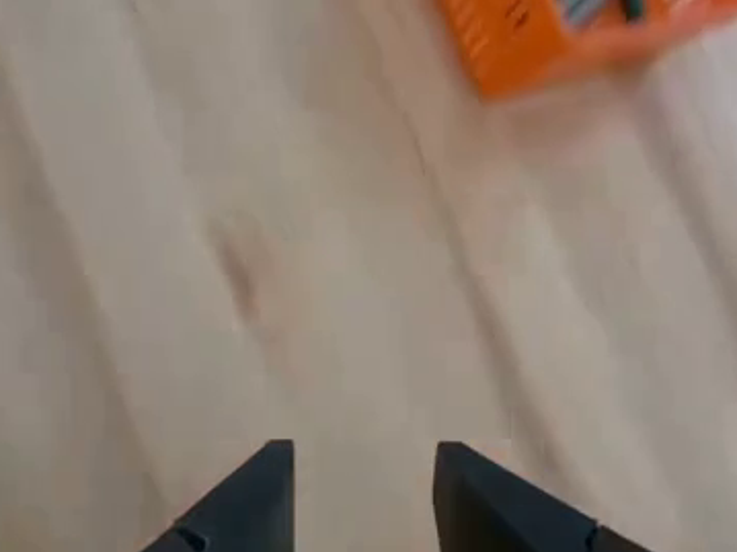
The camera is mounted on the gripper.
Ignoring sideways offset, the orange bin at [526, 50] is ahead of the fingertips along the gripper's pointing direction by 16.4 centimetres.
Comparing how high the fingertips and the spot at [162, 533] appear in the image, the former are higher.
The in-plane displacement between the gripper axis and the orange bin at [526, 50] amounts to 6.6 centimetres right and 7.4 centimetres up.
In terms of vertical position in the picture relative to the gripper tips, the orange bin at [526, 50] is further up.
